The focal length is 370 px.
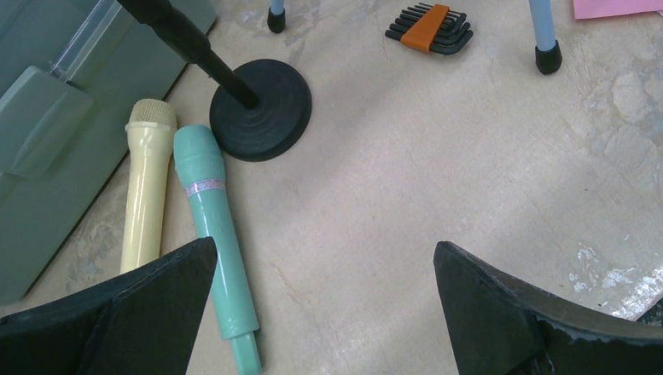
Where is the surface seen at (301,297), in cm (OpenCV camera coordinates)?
(-2.6, 9.7, 32.8)

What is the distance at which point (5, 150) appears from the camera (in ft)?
0.981

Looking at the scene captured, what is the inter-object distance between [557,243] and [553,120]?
0.338 feet

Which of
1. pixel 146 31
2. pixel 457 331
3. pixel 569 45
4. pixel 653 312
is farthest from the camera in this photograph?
pixel 146 31

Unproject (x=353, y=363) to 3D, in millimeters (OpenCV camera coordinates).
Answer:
(18, 145, 302)

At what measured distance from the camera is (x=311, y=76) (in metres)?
0.380

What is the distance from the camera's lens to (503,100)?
1.045ft

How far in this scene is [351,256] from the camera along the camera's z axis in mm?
324

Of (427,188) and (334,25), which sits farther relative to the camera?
(334,25)

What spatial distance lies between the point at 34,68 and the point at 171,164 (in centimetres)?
14.1

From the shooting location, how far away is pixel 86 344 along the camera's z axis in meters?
0.074

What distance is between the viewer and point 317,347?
1.028ft

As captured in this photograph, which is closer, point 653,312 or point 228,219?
point 653,312

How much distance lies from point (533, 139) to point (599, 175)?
0.185 ft

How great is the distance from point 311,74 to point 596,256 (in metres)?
0.300

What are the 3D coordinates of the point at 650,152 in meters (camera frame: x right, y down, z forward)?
(0.249, -0.027, 0.276)

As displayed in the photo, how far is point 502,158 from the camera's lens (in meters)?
0.307

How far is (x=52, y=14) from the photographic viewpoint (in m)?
0.300

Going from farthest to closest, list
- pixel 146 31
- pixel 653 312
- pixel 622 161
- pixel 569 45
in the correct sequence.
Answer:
pixel 146 31 > pixel 569 45 > pixel 622 161 > pixel 653 312

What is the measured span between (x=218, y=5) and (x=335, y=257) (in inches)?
13.10

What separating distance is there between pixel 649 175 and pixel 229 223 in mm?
349

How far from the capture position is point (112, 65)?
1.135 ft
